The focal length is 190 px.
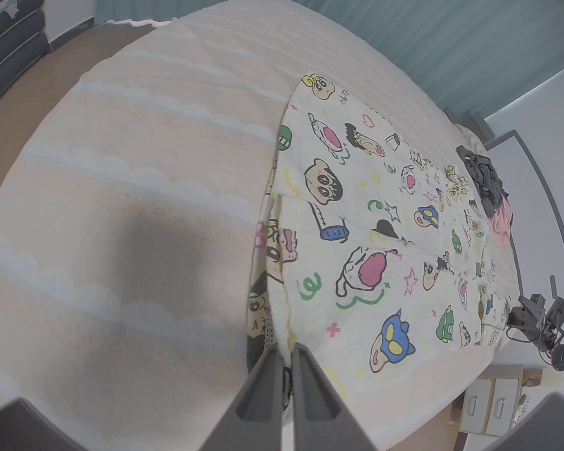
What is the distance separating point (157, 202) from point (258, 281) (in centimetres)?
7.7

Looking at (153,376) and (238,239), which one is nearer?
(153,376)

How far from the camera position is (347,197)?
0.163m

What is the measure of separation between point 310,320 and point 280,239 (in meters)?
0.048

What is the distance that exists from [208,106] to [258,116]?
0.046 meters

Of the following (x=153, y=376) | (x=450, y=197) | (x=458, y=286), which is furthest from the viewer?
(x=450, y=197)

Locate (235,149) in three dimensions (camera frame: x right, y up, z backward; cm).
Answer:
(-3.5, 5.9, -14.3)

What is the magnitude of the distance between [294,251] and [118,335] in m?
0.105

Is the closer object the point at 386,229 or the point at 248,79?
the point at 386,229

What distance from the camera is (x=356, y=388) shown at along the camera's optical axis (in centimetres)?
9.5

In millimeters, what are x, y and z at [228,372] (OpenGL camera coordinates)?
(-29, -77, -83)

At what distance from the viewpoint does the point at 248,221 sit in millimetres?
124

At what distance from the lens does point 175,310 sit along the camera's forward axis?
86mm

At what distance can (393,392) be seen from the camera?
0.110 metres

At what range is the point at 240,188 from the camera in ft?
0.432

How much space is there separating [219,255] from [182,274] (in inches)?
0.90

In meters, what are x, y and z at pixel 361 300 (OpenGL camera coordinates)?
(0.051, -0.047, -0.112)

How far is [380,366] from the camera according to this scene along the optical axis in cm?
10.6

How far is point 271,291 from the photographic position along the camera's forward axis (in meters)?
0.095

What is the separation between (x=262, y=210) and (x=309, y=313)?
0.072 metres

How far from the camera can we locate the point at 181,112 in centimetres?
13.8

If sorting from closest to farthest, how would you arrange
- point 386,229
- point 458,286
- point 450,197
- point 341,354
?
1. point 341,354
2. point 386,229
3. point 458,286
4. point 450,197

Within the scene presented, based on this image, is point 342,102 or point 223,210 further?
point 342,102
